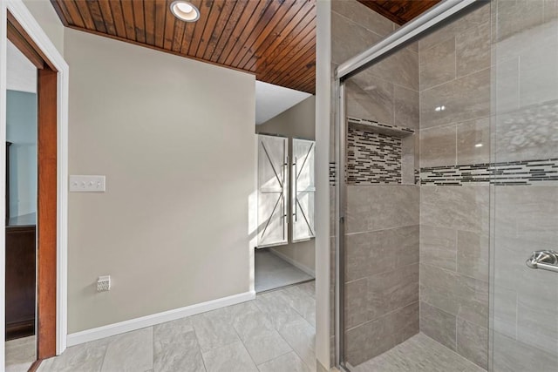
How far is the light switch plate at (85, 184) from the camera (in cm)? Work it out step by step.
Endpoints: (69, 183), (105, 183)
Real size ≈ 28.9 cm
Apparent size = 105 - 69 = 36 px
Focal length ≈ 220 px
Depth = focal length * real size / apparent size = 220 * 28.9 / 36 = 176.6 cm
